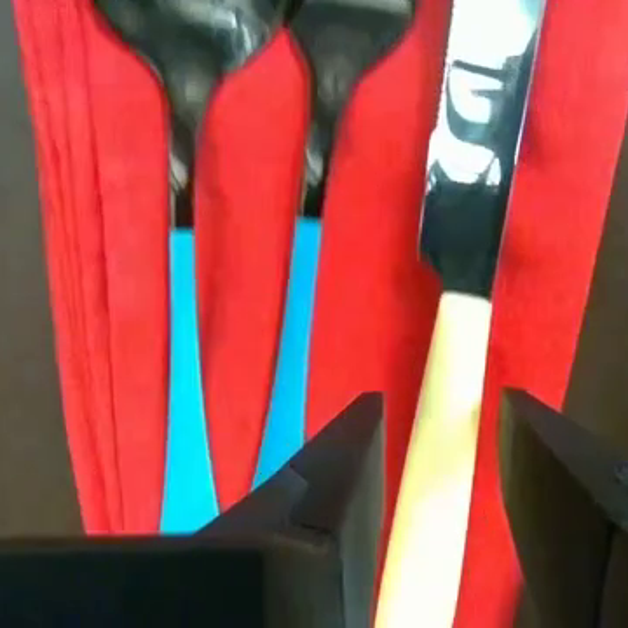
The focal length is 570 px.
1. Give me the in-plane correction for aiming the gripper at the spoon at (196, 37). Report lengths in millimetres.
48 millimetres left, 68 millimetres up
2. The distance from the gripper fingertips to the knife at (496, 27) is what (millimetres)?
72 millimetres
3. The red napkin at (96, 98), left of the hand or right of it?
left
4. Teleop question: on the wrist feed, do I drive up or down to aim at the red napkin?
up
